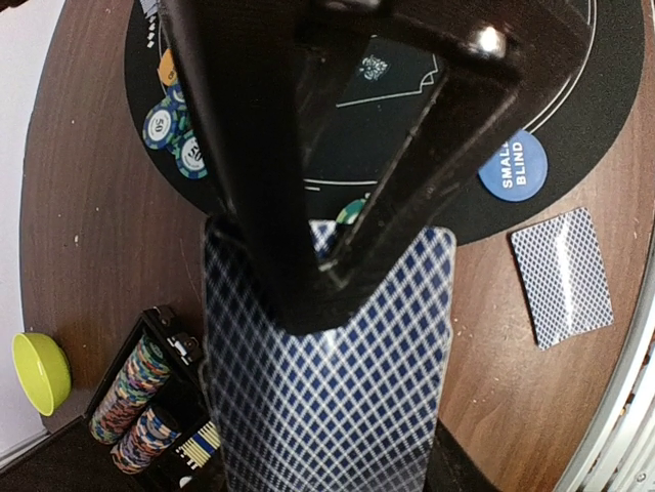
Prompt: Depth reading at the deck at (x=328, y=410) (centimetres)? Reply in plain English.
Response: Depth: 6.7 cm.

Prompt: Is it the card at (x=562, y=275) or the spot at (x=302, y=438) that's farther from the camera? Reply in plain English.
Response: The card at (x=562, y=275) lies farther out.

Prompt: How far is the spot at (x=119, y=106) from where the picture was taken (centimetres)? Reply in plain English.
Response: 27.6 cm, roughly.

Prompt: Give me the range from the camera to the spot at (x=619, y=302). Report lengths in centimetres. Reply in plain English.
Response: It's about 19.0 cm away.

